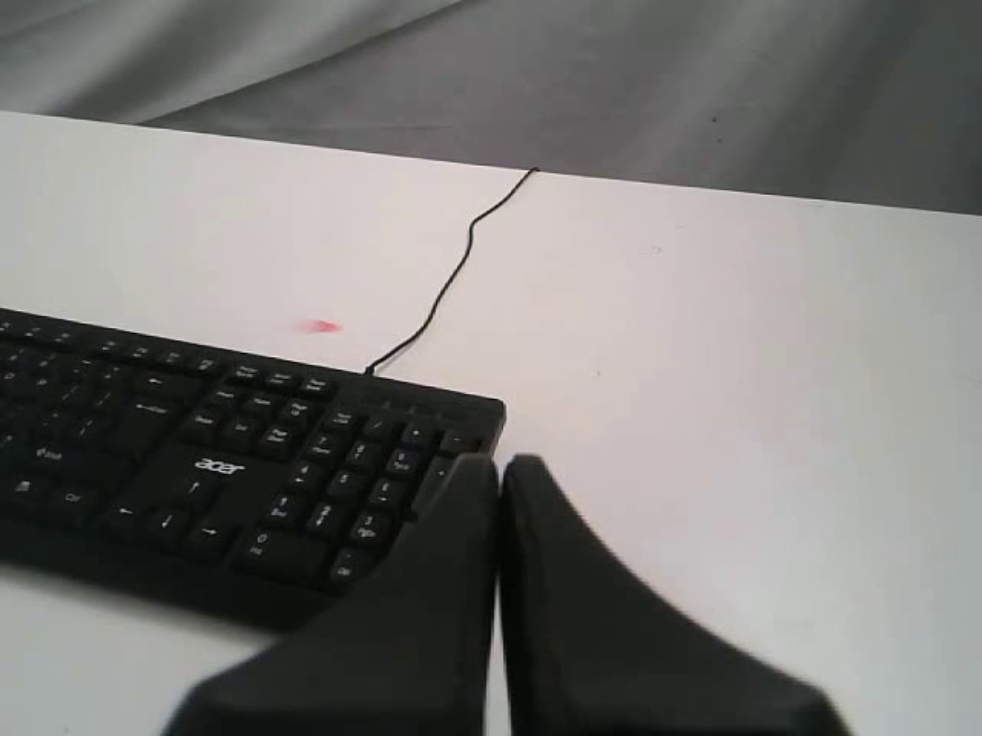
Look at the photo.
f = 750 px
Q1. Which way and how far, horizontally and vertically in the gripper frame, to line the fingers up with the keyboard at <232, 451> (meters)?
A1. Left 0.116 m, down 0.095 m.

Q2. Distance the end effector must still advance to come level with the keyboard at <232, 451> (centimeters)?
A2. 20.4 cm.

